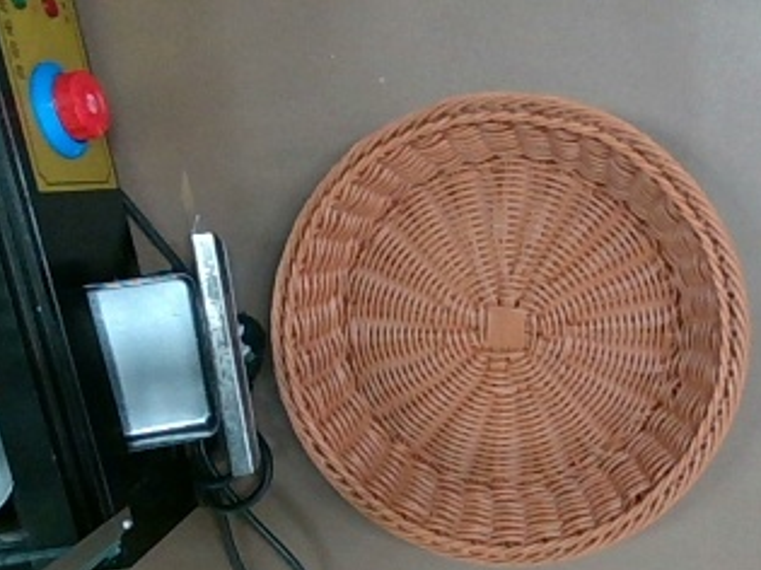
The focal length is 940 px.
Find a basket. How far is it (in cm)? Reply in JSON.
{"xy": [508, 315], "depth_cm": 60.6}
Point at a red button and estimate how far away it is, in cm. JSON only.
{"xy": [78, 92], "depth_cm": 55.5}
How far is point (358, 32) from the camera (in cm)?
60.0
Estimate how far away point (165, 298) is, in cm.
59.7
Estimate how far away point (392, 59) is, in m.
0.601
